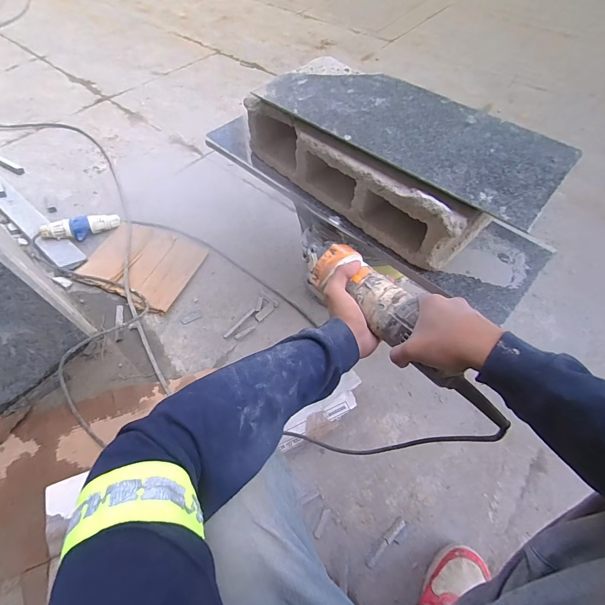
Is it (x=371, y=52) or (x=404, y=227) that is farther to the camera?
(x=371, y=52)

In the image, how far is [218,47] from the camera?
5.368ft

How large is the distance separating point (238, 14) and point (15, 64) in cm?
115.0

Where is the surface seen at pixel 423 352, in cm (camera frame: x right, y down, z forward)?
(11.8, 4.9, 34.0)

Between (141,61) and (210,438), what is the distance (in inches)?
75.31

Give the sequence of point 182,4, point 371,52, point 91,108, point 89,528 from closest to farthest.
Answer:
1. point 89,528
2. point 91,108
3. point 371,52
4. point 182,4

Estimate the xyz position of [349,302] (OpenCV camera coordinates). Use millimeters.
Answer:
(57, -1, 411)

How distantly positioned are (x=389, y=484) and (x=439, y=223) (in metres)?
0.49

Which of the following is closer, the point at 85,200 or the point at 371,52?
the point at 85,200

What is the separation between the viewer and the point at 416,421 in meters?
0.71

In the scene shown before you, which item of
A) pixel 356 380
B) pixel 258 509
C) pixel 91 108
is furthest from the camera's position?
pixel 91 108

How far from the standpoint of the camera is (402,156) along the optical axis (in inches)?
16.69

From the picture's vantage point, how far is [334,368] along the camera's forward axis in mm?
360

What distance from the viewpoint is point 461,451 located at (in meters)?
0.61

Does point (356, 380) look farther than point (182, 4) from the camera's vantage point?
No

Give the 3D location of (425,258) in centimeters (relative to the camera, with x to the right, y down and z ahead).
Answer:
(16.3, -5.8, 45.7)

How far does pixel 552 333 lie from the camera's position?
0.86m

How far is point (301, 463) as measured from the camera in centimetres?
64.8

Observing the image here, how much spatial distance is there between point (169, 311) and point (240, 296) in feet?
0.57

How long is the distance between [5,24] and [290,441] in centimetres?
257.8

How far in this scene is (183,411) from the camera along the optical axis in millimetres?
268

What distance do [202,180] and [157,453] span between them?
3.260ft

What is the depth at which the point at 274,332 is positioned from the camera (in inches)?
31.30
